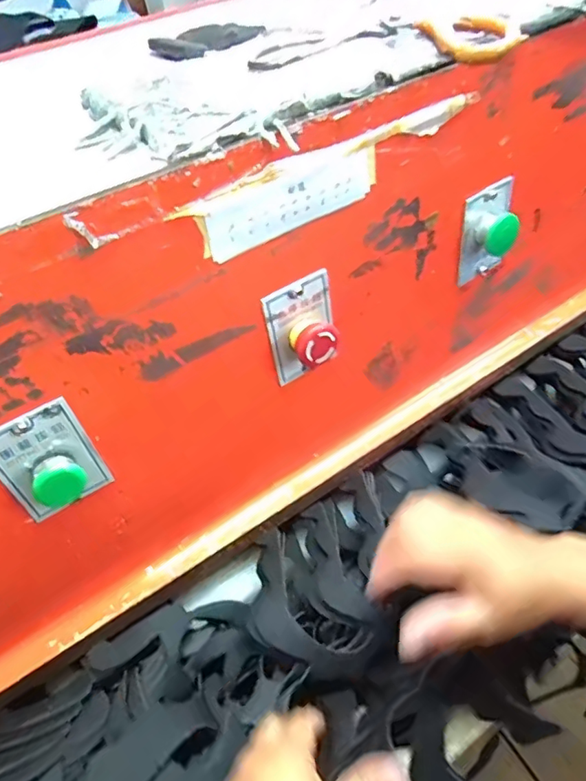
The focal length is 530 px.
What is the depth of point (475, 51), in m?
0.365
